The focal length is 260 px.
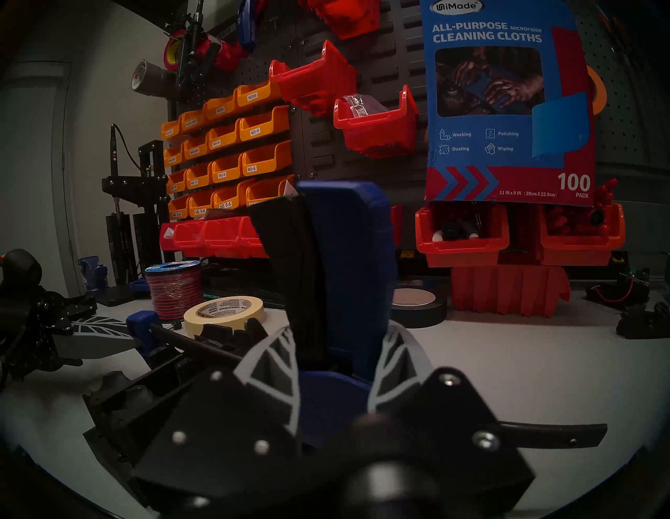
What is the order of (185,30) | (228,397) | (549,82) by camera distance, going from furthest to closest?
1. (185,30)
2. (549,82)
3. (228,397)

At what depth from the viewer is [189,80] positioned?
499 mm

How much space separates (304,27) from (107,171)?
1.349 m

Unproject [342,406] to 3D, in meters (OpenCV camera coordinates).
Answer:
(0.005, 0.059, 0.097)

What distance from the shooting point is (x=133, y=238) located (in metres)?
0.673

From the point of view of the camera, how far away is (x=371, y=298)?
0.086m

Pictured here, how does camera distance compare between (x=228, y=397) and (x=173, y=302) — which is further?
(x=173, y=302)

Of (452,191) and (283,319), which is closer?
(452,191)

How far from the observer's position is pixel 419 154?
0.454 meters

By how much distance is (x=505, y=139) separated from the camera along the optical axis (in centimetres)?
23.1

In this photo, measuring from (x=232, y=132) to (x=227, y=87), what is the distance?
8.17 inches

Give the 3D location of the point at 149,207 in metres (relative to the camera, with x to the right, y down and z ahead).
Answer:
(-0.489, -0.134, 0.636)

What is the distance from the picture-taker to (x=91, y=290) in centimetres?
56.2

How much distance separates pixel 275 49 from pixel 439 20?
0.469 meters

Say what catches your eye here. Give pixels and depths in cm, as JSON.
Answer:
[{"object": "blue-and-black trigger handle", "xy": [343, 268], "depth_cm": 8.6}]

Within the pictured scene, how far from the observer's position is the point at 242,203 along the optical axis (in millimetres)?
558

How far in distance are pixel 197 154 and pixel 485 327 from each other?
698 millimetres

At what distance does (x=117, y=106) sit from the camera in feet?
3.465
